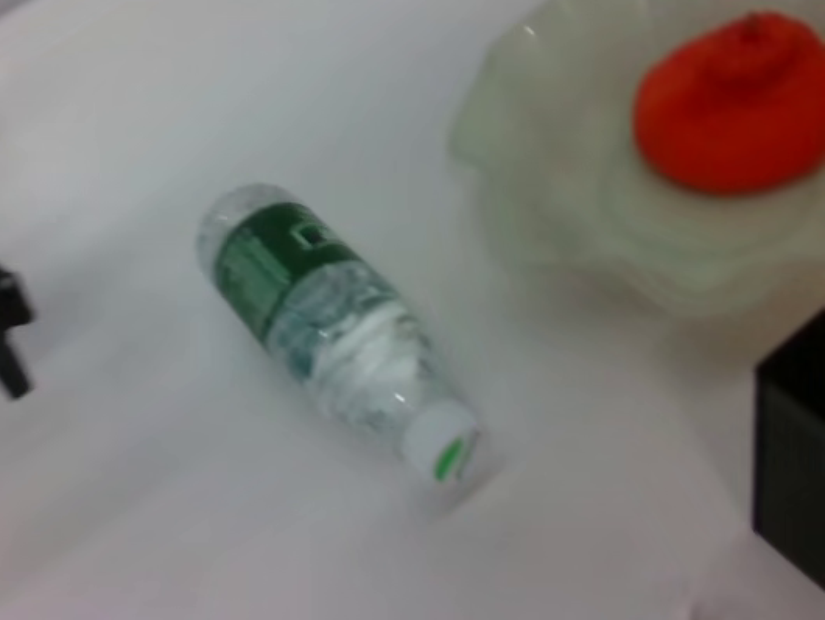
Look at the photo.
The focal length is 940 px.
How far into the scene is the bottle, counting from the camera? 387mm.
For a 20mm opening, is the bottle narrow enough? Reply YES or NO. NO.
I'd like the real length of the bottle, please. 176mm.
